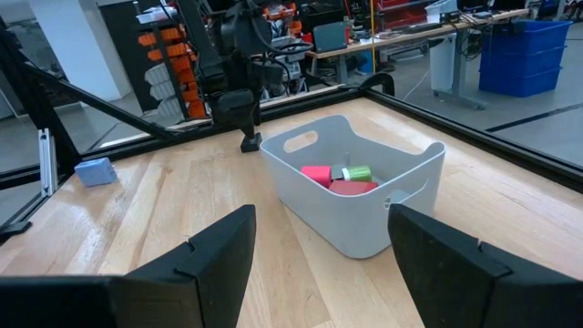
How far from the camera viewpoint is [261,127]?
70.9 centimetres

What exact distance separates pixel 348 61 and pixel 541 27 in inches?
67.64

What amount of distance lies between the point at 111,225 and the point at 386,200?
1.311 feet

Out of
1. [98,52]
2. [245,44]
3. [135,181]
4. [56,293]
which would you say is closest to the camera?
[56,293]

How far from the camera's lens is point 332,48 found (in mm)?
2333

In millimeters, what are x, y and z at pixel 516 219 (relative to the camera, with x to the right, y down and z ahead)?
(228, 53, 297)

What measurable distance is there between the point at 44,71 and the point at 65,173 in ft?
0.723

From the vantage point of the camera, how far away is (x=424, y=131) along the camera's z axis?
0.518 m

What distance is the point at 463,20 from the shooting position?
2521mm

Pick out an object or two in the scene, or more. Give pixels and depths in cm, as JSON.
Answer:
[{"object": "pale bin", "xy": [400, 190], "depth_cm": 26.8}]

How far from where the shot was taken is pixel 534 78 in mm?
2747

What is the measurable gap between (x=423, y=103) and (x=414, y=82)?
0.896 metres

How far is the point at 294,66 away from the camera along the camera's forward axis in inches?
93.58

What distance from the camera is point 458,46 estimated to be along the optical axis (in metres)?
2.720

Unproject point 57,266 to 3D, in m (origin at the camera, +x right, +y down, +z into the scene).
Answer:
(-0.299, 0.127, 0.371)

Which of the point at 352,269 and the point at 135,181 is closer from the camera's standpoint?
the point at 352,269

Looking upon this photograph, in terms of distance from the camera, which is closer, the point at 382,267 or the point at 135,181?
the point at 382,267

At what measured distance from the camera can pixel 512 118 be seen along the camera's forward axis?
8.042 feet
